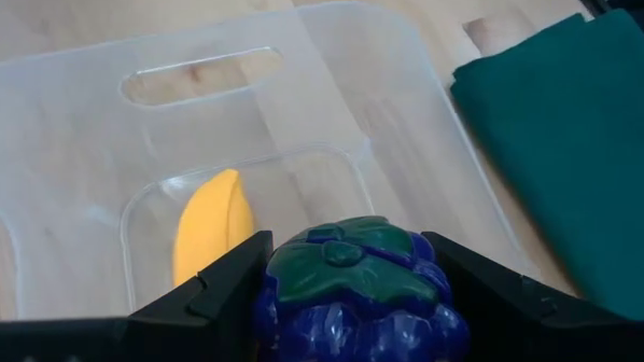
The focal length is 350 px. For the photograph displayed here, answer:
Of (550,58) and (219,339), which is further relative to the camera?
(550,58)

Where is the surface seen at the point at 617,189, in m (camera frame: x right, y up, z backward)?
(0.148, -0.004, -0.174)

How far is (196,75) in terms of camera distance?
0.644 feet

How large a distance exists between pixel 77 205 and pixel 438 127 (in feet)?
0.623

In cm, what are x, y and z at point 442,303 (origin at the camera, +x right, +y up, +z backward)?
(2.3, -2.4, -6.7)

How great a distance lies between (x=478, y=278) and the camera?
0.241 ft

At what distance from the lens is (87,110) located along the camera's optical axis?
0.184 meters

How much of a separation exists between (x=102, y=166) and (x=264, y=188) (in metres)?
0.082

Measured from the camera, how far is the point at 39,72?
19.0 cm

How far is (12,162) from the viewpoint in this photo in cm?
17.1

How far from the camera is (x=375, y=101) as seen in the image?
198mm

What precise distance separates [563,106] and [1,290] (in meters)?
0.287

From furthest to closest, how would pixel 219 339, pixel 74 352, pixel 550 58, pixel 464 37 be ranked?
1. pixel 464 37
2. pixel 550 58
3. pixel 219 339
4. pixel 74 352

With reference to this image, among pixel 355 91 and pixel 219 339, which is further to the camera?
pixel 355 91

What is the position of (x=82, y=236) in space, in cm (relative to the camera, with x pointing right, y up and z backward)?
(-11.2, -2.6, -16.0)

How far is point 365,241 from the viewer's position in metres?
0.077

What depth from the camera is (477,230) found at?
174 millimetres

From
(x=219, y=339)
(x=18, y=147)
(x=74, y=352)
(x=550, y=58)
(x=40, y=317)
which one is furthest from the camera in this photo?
(x=550, y=58)

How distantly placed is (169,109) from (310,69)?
3.20 inches

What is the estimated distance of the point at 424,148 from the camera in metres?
0.189

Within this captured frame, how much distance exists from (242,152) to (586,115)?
184mm

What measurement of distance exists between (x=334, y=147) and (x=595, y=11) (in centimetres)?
20.9
